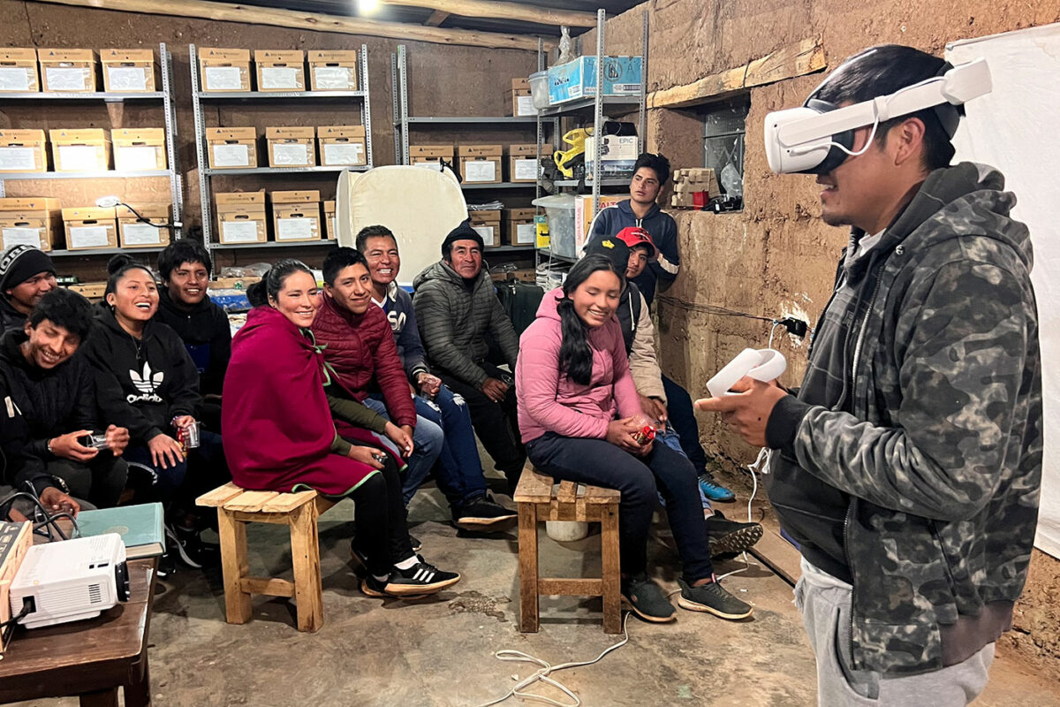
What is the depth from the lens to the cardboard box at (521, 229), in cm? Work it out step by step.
Opposite edges: (519, 208), (519, 246)
Real size across the view: about 29.5 cm
Size in pixels = 246 - 208 = 38 px
Focal length: about 820 px
Distance from the camera = focal length * real size / size in pixels = 820 * 29.5 / 38 = 636.6 cm
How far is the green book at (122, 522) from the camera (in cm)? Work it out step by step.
Opposite edges: (76, 536), (165, 526)
Real size across the view: about 22.3 cm
Size in pixels = sqrt((165 - 76)^2 + (536 - 526)^2) = 90 px
Distance from the camera = focal length * real size / size in pixels = 820 * 22.3 / 90 = 203.2 cm
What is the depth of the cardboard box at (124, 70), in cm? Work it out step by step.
Opposite edges: (102, 70), (154, 70)
Real size across the view: about 33.9 cm
Size in pixels = 154 - 102 = 52 px
Distance from the camera = focal length * real size / size in pixels = 820 * 33.9 / 52 = 534.6 cm
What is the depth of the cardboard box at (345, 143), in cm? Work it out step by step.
Opposite edges: (318, 146), (366, 146)
Real size across the view: about 32.9 cm
Size in pixels = 366 - 318 = 48 px
Distance from the camera = focal length * real size / size in pixels = 820 * 32.9 / 48 = 562.0 cm
